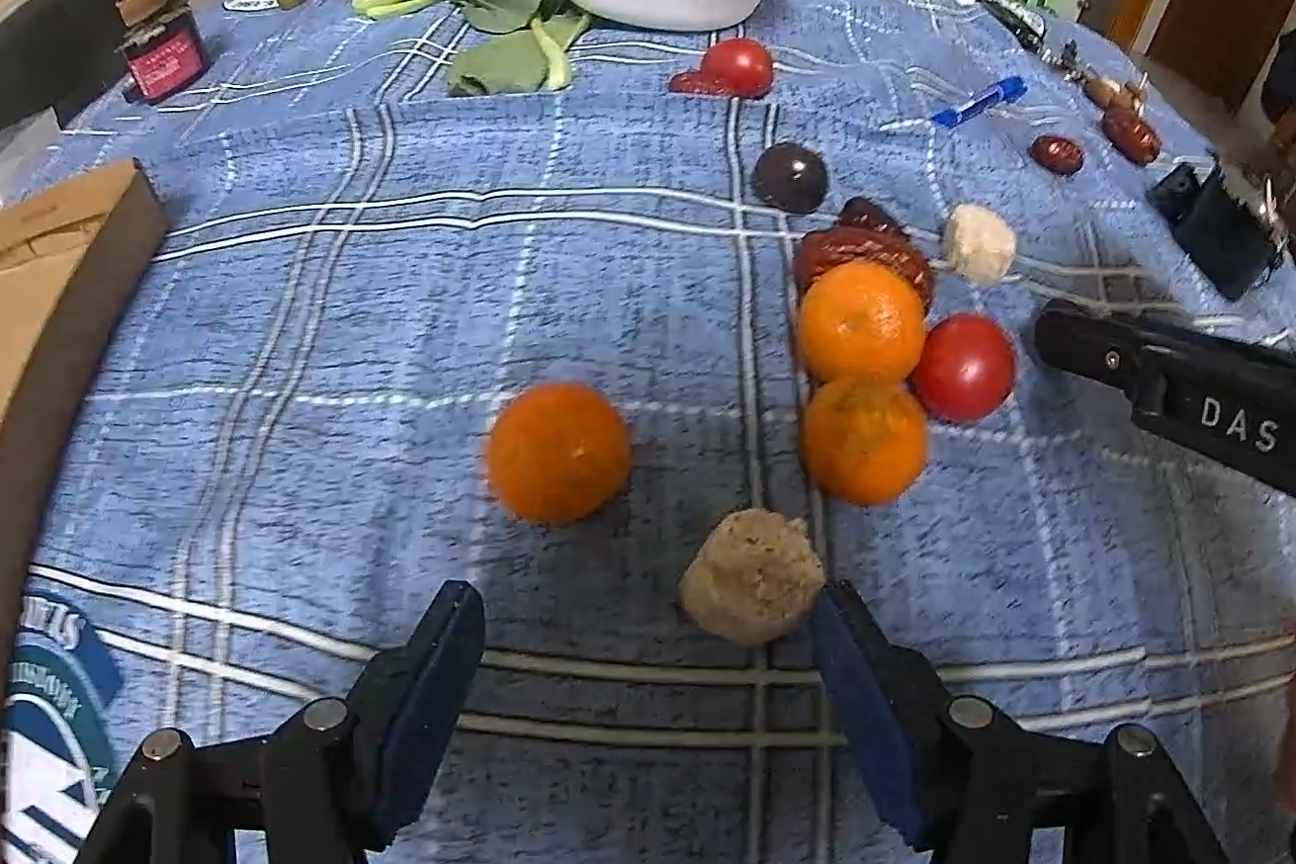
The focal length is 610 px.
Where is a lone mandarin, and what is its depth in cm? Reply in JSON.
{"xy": [557, 452], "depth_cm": 12.5}
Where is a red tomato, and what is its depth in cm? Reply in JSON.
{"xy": [962, 368], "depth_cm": 14.7}
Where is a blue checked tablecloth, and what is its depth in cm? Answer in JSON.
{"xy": [354, 279], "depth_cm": 18.1}
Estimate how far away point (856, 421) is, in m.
0.134
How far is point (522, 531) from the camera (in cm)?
14.3
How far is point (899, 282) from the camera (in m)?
0.149
